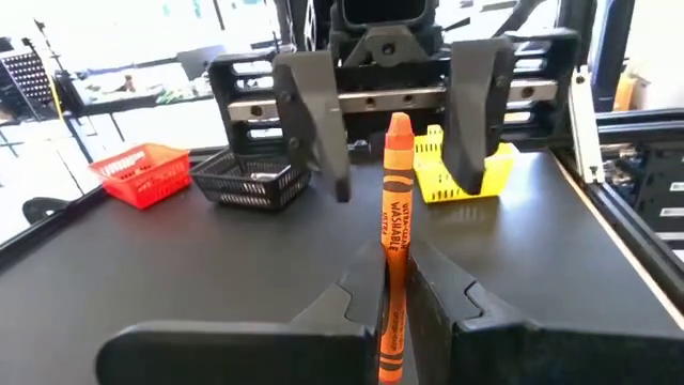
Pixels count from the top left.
distance from camera to the crayon near x=393, y=257?
A) 9 cm B) 6 cm C) 14 cm D) 22 cm
Answer:
A
does the point at x=662, y=22 sit closer to the lens than the point at x=306, y=213 does
A) Yes B) No
Answer:
B
Depth reading at the point at x=200, y=31?
A) 183 cm B) 108 cm C) 64 cm D) 311 cm
Answer:
D
What's the camera's distance to the point at x=628, y=257?
A) 30 cm B) 15 cm
Answer:
A
In this picture, how far from the camera is the point at x=64, y=304?
A) 17 cm B) 36 cm
Answer:
B
Guess how far the point at x=594, y=179 is from the lens.
A) 58 cm B) 40 cm
Answer:
B
How far away does the point at x=399, y=281 sit from the point where this was shot?
A) 35 cm B) 9 cm C) 17 cm
Answer:
B
